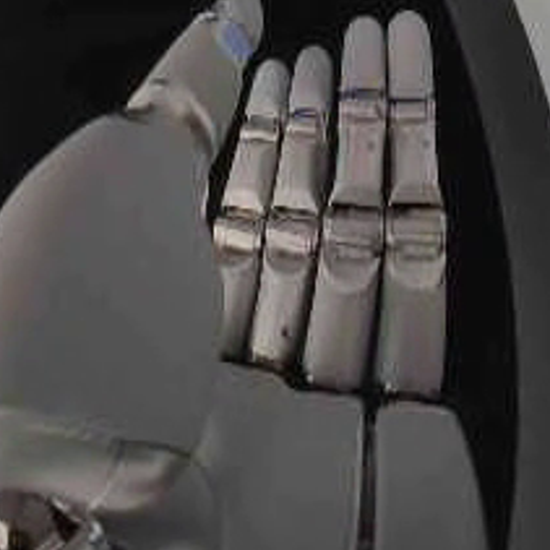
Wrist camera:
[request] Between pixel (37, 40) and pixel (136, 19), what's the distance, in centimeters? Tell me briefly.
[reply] Measured in 3D, the distance from pixel (37, 40) to pixel (136, 19) is 31.7cm.
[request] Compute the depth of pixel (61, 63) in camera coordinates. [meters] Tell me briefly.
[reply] From where the picture was taken, pixel (61, 63) is about 0.668m away.
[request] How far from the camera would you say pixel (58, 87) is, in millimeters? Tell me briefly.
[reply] The distance from the camera to pixel (58, 87) is 672mm.
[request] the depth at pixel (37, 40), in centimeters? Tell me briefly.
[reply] The depth of pixel (37, 40) is 67.2cm.
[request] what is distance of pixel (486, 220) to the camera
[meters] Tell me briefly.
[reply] The depth of pixel (486, 220) is 0.507m.
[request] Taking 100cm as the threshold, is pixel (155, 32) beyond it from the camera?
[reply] no
